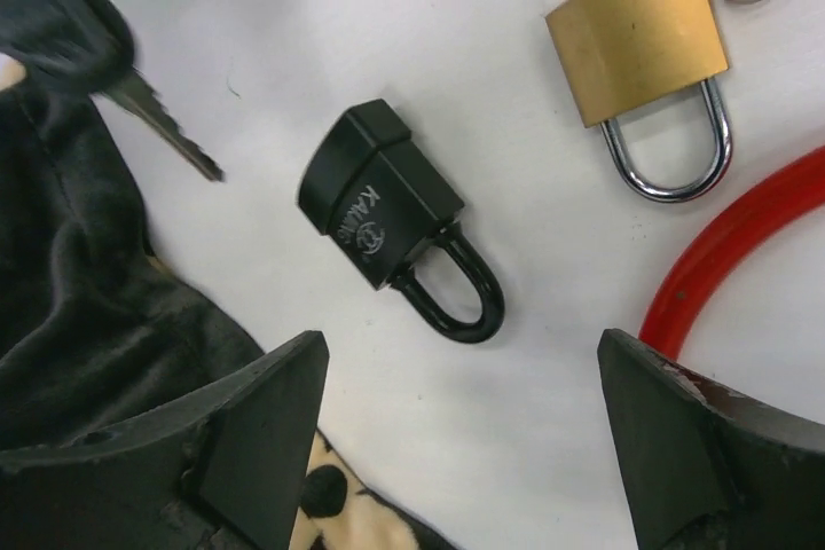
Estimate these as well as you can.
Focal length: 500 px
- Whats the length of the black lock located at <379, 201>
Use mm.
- 88 millimeters end to end.
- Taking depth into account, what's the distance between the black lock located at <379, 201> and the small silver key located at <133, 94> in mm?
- Estimated: 73 millimeters.
